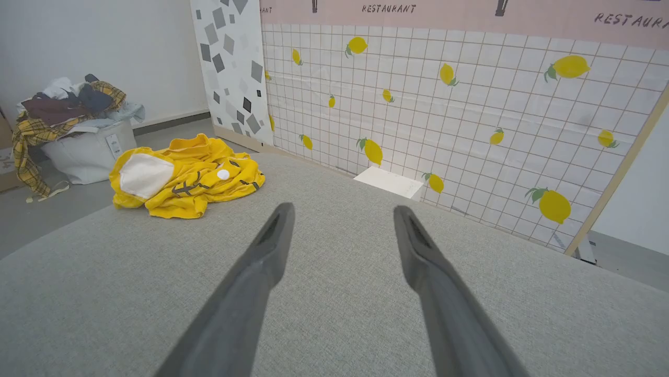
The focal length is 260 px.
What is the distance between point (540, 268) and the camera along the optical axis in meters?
0.307

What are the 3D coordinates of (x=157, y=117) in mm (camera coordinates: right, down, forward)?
(-1202, -477, 1716)

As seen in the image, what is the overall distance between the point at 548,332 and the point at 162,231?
454mm

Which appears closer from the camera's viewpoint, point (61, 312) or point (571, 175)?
point (61, 312)

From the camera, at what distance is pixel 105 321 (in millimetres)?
237

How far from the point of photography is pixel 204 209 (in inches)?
14.37

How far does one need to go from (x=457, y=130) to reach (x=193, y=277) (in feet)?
2.599

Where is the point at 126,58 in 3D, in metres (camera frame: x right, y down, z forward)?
(-1.239, -0.769, 1.473)

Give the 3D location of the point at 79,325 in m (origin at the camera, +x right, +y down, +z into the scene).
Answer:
(-0.246, 0.132, 0.234)

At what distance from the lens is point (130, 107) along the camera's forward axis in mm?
1196

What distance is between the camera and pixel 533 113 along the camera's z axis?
2.185 ft

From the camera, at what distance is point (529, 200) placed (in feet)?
2.466

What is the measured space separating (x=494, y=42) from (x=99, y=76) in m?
1.929

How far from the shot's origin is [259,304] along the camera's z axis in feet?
0.245

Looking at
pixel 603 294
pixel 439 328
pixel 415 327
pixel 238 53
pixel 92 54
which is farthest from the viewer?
pixel 92 54

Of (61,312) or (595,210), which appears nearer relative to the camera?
(61,312)

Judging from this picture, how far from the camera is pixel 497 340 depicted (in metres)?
0.056

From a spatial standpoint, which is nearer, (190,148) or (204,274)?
(204,274)

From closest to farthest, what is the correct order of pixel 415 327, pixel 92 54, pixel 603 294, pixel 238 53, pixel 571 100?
pixel 415 327
pixel 603 294
pixel 571 100
pixel 238 53
pixel 92 54

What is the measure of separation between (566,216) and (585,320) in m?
0.621

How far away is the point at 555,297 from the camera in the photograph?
26.9cm

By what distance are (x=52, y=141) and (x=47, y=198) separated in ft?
0.835

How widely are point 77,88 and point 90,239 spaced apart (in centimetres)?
112.5
